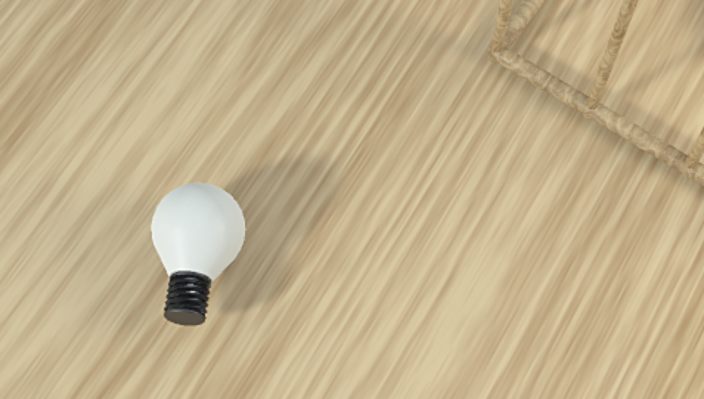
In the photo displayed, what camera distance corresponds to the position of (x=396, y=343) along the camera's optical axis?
54.2cm

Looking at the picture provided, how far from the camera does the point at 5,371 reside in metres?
0.53

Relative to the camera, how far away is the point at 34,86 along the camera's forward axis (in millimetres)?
591

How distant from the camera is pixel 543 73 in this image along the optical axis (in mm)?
589

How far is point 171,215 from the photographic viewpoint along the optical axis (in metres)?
0.53

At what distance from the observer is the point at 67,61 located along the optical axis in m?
0.60

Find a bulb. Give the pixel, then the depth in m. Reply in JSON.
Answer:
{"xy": [195, 246], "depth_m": 0.524}

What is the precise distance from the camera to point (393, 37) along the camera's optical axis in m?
0.61

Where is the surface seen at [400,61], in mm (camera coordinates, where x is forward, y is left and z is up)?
(601, -22, 62)

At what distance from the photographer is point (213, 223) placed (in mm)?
525

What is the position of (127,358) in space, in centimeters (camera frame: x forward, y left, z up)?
(53.7, 8.9, -6.3)
